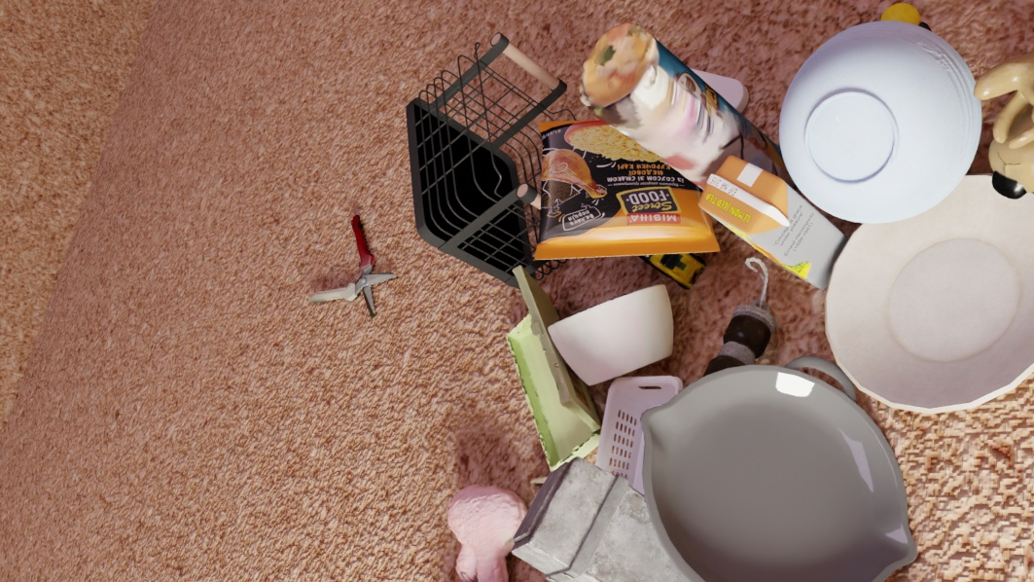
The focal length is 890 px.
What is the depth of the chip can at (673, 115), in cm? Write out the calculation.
Edges: (609, 29), (789, 183)
Actual size parallel to the image plane ≈ 19.8 cm
Apparent size = √((789 − 609)² + (183 − 29)²) = 237 px
Depth = focal length × actual size ÷ apparent size = 890 × 19.8 ÷ 237 = 74.4 cm
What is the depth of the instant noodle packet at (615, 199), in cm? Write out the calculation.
Edges: (534, 248), (719, 248)
Actual size parallel to the image plane ≈ 17.6 cm
Apparent size = 719 − 534 = 185 px
Depth = focal length × actual size ÷ apparent size = 890 × 17.6 ÷ 185 = 84.7 cm
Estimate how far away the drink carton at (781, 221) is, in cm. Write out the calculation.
Edges: (711, 173), (833, 264)
Actual size parallel to the image plane ≈ 12.5 cm
Apparent size = √((833 − 711)² + (264 − 173)²) = 152 px
Depth = focal length × actual size ÷ apparent size = 890 × 12.5 ÷ 152 = 73.2 cm
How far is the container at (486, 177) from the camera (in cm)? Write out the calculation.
Edges: (499, 33), (462, 261)
Actual size parallel to the image plane ≈ 25.2 cm
Apparent size = √((499 − 462)² + (261 − 33)²) = 231 px
Depth = focal length × actual size ÷ apparent size = 890 × 25.2 ÷ 231 = 97.1 cm
